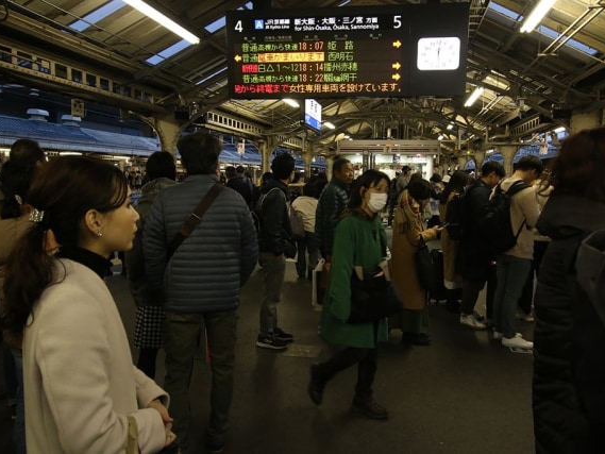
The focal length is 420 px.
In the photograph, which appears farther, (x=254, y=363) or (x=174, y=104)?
(x=174, y=104)

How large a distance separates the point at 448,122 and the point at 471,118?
92 cm

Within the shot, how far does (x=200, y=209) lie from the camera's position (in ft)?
7.20

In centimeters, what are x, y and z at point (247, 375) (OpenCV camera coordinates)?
(-44, 118, 336)

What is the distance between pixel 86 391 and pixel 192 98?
355 inches

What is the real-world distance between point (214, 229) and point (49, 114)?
24883mm

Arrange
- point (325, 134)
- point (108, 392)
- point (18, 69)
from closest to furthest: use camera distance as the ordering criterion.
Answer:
point (108, 392) → point (18, 69) → point (325, 134)

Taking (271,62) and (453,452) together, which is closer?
(453,452)

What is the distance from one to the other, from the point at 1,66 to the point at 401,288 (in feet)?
17.7

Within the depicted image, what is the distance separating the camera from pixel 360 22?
17.5ft

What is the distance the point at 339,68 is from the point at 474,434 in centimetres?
443

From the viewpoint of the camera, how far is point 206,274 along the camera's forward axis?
2.20 m

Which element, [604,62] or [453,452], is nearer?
[453,452]

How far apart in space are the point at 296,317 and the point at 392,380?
166 centimetres

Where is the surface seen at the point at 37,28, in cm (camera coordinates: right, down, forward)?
(-337, -254, 552)

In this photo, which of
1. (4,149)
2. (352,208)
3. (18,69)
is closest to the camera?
(352,208)

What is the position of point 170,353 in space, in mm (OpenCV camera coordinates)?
(-697, 670, 2266)

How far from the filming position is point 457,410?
110 inches

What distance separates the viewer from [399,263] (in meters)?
3.88

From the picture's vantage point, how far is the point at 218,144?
2335 mm

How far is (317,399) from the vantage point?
9.15ft

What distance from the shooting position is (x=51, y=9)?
5.67 m

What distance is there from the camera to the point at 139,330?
2456 mm
